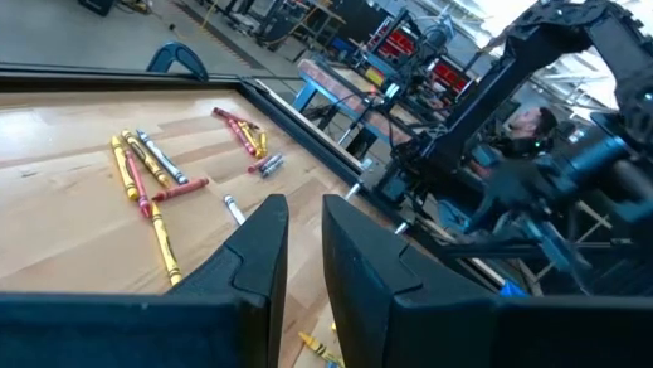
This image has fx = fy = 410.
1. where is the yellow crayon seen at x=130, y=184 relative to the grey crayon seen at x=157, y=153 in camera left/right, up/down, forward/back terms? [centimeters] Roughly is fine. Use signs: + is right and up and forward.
-1, -3, -7
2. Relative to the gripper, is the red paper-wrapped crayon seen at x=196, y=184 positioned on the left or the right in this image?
left
